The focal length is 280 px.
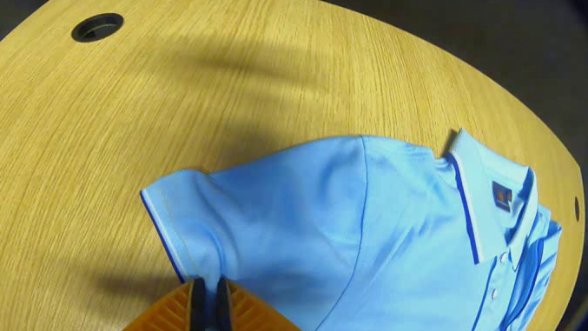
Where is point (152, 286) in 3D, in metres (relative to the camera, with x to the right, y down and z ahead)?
(-0.070, 0.073, 0.118)

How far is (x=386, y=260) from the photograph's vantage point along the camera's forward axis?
0.161m

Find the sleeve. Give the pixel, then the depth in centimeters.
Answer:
[218, 221], 14.3 centimeters

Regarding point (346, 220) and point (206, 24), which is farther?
point (206, 24)

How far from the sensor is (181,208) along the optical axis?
0.454ft

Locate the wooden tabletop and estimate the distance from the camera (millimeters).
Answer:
(44, 187), 119 millimeters

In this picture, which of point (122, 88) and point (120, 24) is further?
point (120, 24)

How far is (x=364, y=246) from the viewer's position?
162mm

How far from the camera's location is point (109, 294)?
10.8 cm

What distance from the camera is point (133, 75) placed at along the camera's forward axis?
0.175 metres

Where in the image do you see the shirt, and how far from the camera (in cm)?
(383, 265), 15.9 cm

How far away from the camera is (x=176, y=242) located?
13.0 cm

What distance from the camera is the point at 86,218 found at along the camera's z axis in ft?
0.398

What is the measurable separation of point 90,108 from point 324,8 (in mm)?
284

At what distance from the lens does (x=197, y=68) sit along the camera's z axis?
192mm

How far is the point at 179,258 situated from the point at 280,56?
0.627 ft

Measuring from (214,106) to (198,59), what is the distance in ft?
0.187

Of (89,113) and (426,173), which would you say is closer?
(89,113)

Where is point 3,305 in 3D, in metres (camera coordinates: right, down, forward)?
(-0.164, 0.101, 0.075)

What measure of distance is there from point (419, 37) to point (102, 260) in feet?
1.420
